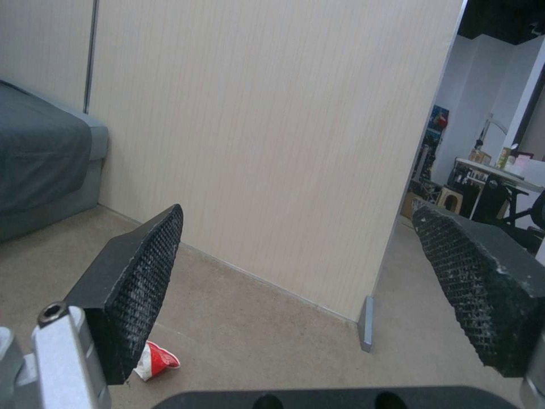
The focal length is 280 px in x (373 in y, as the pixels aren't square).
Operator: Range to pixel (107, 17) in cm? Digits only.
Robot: 104.8
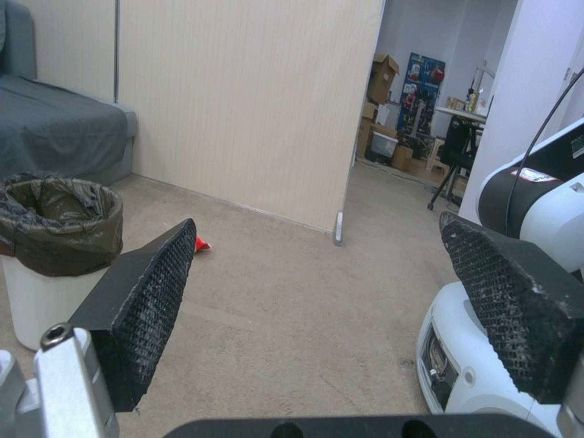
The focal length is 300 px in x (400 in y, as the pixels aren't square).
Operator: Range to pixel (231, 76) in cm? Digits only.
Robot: 152.2
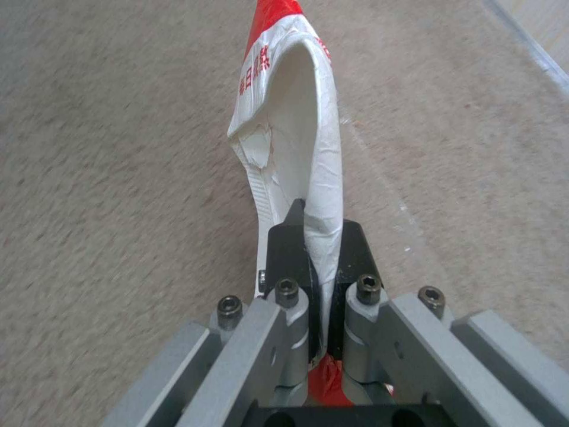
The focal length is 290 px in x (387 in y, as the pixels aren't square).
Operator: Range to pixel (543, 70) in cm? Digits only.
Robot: 40.1
